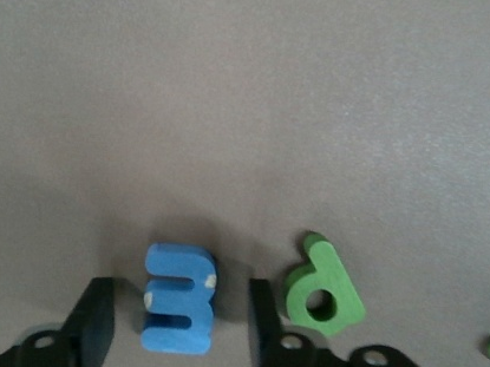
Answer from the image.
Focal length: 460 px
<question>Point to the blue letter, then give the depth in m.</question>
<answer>(178, 299), 0.151 meters</answer>
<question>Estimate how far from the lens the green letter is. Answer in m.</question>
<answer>0.152 meters</answer>
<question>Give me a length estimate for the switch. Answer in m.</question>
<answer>Not visible</answer>
